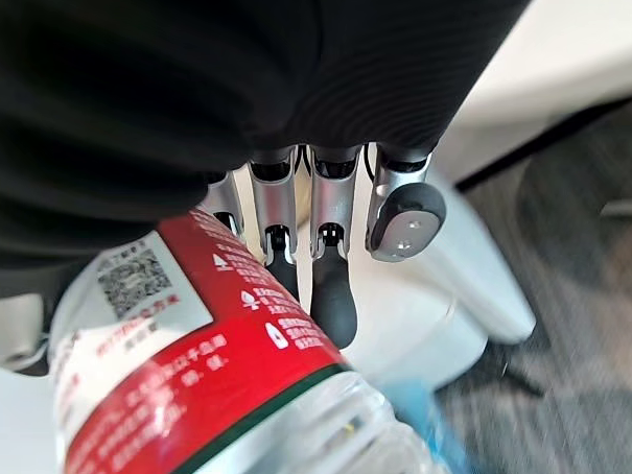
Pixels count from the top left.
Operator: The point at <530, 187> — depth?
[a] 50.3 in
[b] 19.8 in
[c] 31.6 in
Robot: [c]
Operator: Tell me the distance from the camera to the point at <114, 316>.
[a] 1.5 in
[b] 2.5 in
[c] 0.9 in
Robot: [b]
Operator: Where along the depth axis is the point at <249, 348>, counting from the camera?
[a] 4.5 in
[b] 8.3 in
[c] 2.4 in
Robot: [c]
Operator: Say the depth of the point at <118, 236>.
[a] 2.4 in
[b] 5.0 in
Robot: [a]
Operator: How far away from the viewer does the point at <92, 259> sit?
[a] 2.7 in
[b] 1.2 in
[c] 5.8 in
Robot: [a]
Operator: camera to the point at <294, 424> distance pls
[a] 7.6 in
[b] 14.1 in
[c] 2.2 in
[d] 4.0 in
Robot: [c]
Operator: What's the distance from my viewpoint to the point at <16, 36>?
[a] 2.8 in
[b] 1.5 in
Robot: [b]
